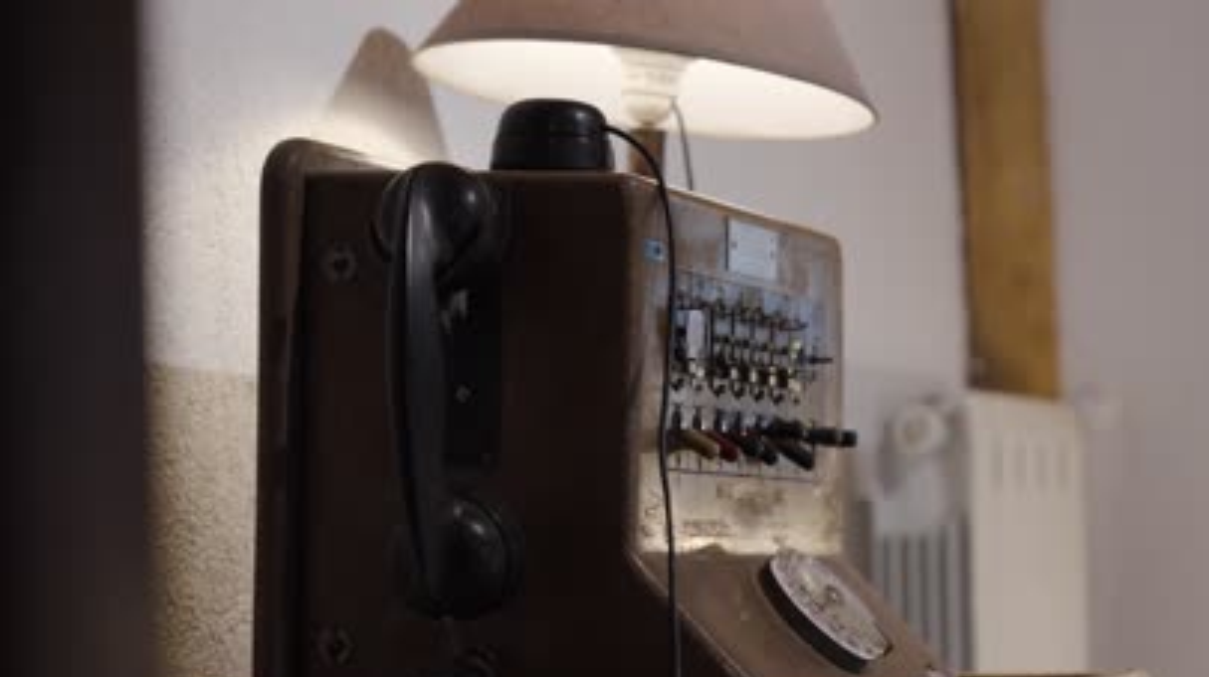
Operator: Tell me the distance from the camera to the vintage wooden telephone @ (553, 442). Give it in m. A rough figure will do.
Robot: 1.6 m from the camera.
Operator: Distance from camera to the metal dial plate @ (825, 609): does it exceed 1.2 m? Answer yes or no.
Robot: yes
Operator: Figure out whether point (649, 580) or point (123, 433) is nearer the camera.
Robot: The nearer one is point (123, 433).
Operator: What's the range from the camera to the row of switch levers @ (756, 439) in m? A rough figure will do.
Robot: Roughly 1.7 m from the viewpoint.
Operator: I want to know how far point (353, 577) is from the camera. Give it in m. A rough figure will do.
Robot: I'd estimate 1.6 m.
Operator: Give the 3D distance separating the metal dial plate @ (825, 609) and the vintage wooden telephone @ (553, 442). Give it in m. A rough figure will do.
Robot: They're about 0.2 m apart.
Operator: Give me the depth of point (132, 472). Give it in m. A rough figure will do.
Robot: Roughly 0.8 m from the viewpoint.
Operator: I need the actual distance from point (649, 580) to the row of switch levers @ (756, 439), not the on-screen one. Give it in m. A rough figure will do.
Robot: I get 0.2 m.
